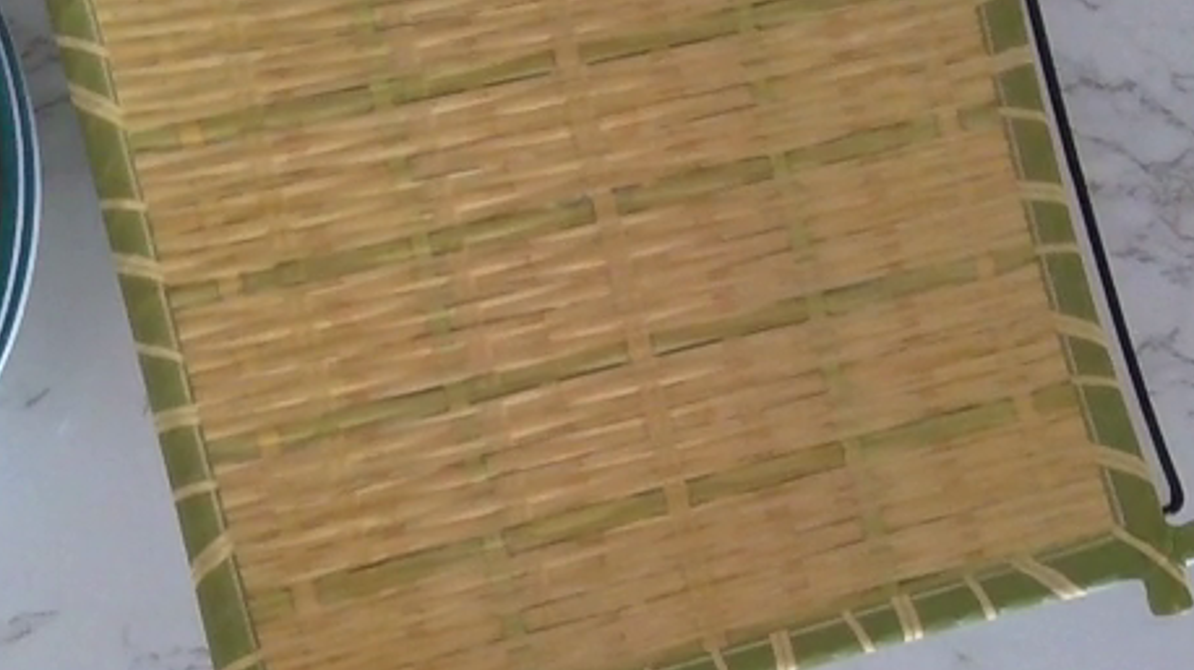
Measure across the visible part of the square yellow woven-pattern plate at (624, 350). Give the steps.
True size ≈ 21.3 cm
Edge pixels: (138, 341), (1053, 111)
Size in pixels = √((1053 − 138)² + (341 − 111)²) = 943 px
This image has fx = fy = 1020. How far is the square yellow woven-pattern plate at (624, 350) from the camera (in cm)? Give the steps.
Distance from the camera = focal length × true size / size in pixels = 1020 × 21.3 / 943 = 23.0 cm
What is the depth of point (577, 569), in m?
0.227
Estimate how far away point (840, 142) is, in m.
0.237
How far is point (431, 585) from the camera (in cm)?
22.2
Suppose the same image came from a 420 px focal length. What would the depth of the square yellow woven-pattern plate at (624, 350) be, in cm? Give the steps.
Distance from the camera = focal length × true size / size in pixels = 420 × 21.3 / 943 = 9.5 cm
